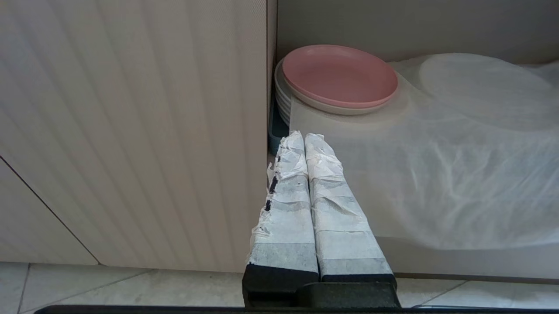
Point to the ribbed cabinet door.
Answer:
(130, 130)

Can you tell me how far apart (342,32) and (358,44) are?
46mm

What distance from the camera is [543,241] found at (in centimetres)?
50.8

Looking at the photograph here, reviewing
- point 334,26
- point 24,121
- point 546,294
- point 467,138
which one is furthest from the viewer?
point 546,294

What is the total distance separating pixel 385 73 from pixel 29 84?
0.498 m

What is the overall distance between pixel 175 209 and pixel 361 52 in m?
0.436

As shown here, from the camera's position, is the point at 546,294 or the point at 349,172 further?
the point at 546,294

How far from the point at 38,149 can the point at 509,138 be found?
68.4 cm

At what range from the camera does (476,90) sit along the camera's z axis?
1.653ft

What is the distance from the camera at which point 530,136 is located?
430mm

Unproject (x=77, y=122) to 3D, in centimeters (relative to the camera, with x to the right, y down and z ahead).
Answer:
(-25.5, -5.0, 35.7)

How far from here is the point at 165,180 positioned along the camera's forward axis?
1.407ft

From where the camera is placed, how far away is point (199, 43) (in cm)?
28.7

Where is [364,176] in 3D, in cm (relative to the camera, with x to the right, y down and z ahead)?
(13.0, 2.3, 43.9)

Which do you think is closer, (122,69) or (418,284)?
(122,69)

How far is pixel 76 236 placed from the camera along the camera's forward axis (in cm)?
54.5

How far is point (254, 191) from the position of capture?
44.6 cm

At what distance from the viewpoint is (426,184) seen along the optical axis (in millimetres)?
448
